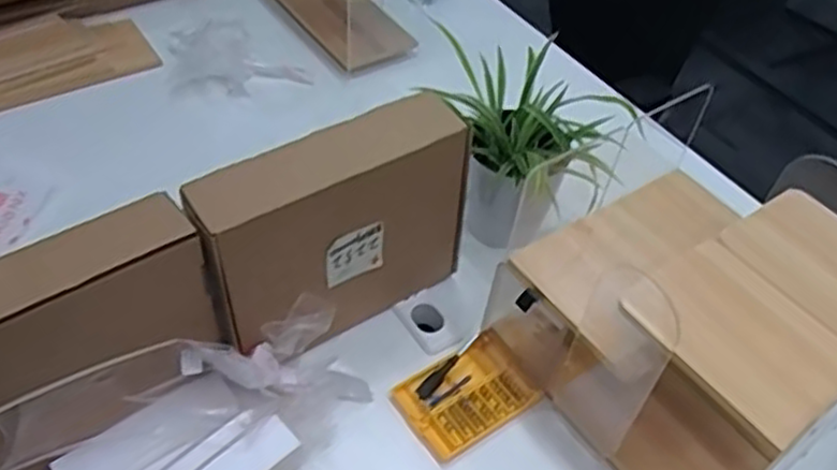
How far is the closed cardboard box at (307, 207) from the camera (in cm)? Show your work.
Opposite edges: (207, 265), (468, 160)
Actual span ≈ 34.1 cm
Span in pixels = √((468 − 207)² + (265 − 160)²) = 281 px
Focal length ≈ 760 px
Distance = focal length × actual span / span in pixels = 760 × 34.1 / 281 = 92.2 cm
